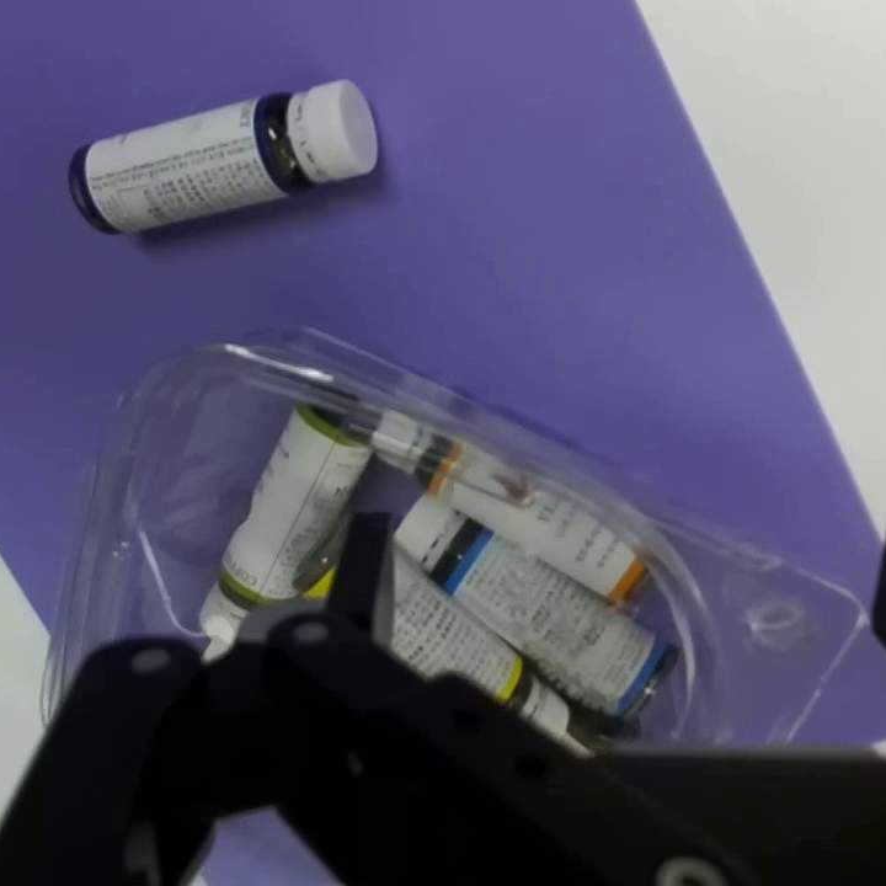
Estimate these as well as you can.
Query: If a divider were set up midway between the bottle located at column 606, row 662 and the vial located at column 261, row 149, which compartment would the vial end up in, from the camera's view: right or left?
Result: left
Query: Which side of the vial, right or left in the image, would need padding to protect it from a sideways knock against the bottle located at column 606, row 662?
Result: right
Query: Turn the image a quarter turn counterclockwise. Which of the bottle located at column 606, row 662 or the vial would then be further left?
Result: the vial
